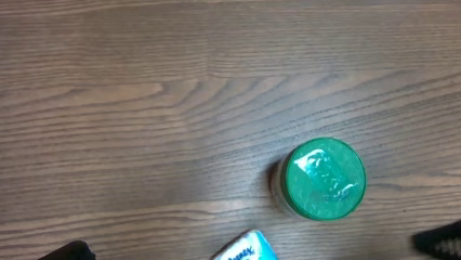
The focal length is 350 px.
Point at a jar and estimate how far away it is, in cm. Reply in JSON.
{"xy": [318, 176], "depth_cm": 27.2}
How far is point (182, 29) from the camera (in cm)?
37.0
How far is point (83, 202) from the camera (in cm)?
32.2
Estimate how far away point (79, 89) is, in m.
0.34
